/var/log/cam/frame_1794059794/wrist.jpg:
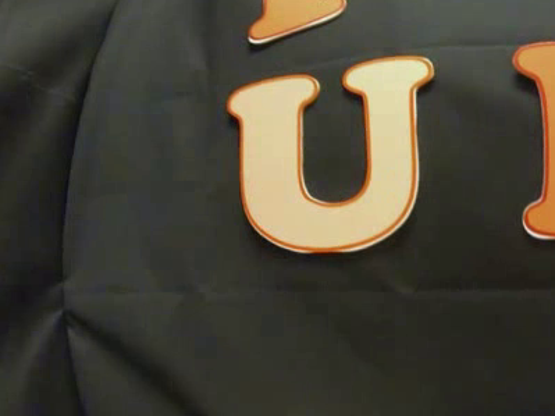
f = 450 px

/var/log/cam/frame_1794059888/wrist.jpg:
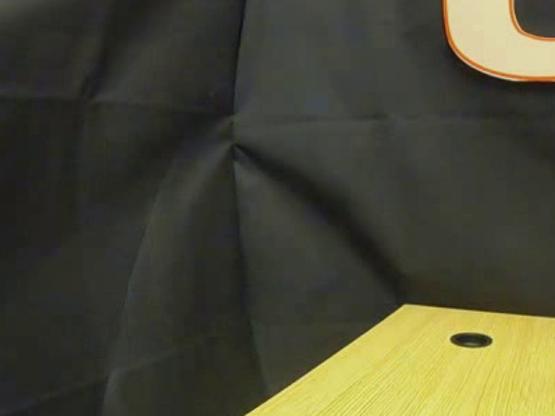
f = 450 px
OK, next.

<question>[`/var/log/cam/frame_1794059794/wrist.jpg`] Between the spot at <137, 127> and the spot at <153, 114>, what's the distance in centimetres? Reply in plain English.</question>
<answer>Straight line: 3.9 cm.</answer>
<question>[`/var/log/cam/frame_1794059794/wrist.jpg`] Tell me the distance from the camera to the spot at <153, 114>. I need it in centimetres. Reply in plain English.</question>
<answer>Looks like 78.3 cm.</answer>
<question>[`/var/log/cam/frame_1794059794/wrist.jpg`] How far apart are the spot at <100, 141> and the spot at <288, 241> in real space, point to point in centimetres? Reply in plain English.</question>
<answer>Somewhere around 42.7 cm.</answer>
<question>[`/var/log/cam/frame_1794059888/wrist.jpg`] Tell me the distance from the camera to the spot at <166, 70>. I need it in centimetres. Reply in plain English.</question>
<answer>Roughly 59.7 cm.</answer>
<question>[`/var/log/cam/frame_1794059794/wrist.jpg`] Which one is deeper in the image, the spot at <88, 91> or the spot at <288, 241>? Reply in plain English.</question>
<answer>It's the spot at <88, 91>.</answer>
